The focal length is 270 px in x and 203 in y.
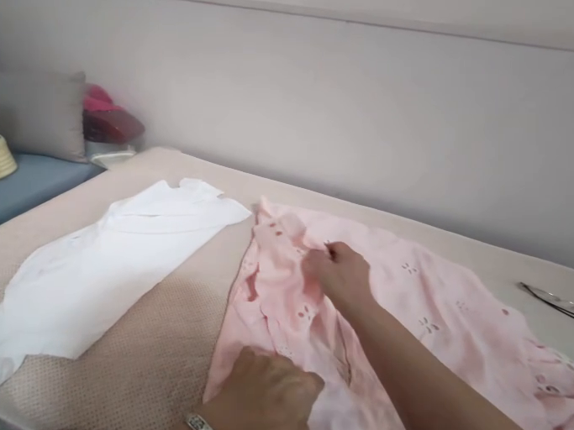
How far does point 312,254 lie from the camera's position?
49.2cm

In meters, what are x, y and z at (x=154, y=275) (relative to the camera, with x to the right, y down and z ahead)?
(-0.215, 0.142, 0.416)

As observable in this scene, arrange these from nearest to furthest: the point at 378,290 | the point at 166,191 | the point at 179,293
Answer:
the point at 179,293, the point at 166,191, the point at 378,290

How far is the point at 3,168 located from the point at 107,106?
39.4 cm

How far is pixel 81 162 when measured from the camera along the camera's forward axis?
589mm

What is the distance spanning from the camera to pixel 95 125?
63.6 centimetres

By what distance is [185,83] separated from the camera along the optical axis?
2.032 ft

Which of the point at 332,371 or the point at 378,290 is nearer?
the point at 332,371

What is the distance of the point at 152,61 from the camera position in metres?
0.575

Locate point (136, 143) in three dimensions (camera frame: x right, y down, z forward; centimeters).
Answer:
(-46.3, -31.0, 74.4)

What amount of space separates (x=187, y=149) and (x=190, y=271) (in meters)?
0.523

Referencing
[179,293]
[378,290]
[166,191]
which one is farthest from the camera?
[378,290]

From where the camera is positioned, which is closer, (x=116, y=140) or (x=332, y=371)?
(x=332, y=371)

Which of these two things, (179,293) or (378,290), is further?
(378,290)

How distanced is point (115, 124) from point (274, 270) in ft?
2.275

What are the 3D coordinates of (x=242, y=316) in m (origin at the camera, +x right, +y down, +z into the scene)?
(-0.067, 0.204, 0.417)

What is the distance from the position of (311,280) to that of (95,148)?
2.386 ft

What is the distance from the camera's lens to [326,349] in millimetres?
464

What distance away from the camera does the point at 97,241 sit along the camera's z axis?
0.396 metres

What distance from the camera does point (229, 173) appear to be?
778mm

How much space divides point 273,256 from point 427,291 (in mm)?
342

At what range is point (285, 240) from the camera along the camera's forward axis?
1.737 ft

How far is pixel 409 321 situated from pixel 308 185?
47.5cm
